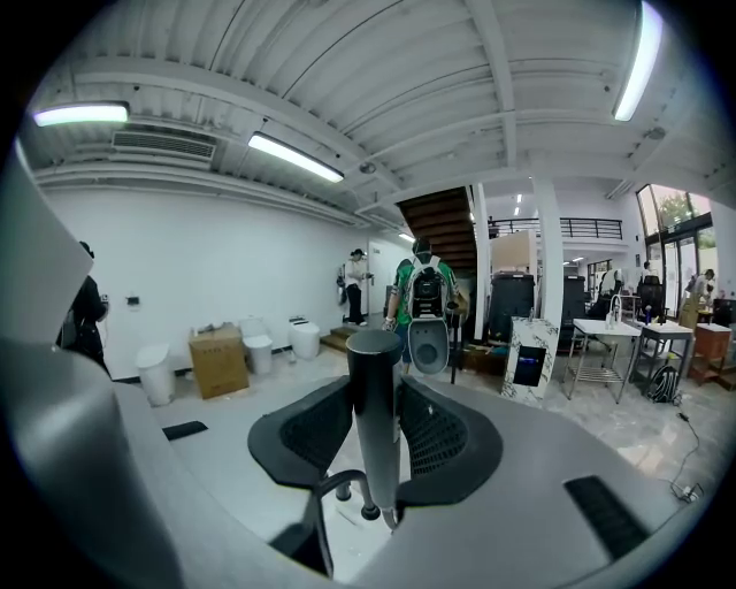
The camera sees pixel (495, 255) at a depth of 11.1 feet.
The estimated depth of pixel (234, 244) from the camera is 7.0 feet.
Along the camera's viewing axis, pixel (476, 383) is 5.8 feet out.
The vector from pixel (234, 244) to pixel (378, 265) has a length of 12.0 feet.
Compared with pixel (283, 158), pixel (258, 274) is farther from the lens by 3.4 feet.
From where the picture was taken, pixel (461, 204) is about 8.9 feet away.
